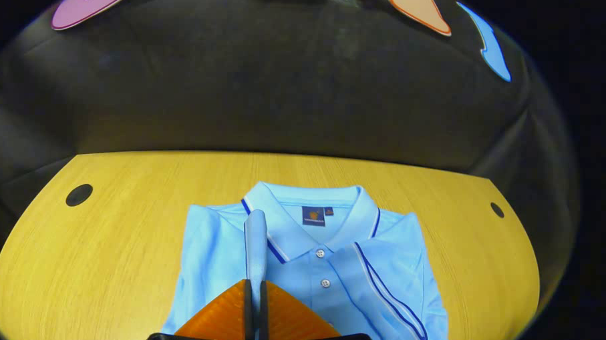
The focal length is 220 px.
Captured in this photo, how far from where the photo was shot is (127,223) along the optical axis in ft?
0.582

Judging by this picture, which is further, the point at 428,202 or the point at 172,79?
the point at 428,202

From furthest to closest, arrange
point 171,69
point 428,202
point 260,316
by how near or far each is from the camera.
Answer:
point 428,202 > point 171,69 > point 260,316

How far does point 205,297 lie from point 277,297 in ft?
0.236

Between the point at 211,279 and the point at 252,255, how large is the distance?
1.95 inches

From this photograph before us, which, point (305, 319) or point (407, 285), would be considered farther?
point (407, 285)

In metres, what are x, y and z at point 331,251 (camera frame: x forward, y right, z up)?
(0.189, 0.030, -0.086)

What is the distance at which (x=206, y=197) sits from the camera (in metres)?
0.238

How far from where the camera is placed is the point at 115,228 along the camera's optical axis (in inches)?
6.55

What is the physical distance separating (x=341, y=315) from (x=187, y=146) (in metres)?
0.333

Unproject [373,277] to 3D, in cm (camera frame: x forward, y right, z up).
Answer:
(16.0, 6.8, -10.3)

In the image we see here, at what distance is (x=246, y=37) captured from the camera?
0.205m

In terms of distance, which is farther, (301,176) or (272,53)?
(301,176)

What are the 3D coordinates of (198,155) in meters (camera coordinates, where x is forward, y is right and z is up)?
(0.311, -0.164, 0.031)

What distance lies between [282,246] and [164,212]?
5.67 inches

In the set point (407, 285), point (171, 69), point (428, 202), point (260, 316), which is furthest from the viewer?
point (428, 202)

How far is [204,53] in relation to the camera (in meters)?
0.209

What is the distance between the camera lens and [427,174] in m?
0.373

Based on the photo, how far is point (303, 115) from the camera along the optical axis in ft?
0.983

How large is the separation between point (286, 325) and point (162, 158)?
33.0 cm

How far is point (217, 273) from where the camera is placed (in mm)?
150

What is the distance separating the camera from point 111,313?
8.6 cm

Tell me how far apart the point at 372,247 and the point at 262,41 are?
287mm
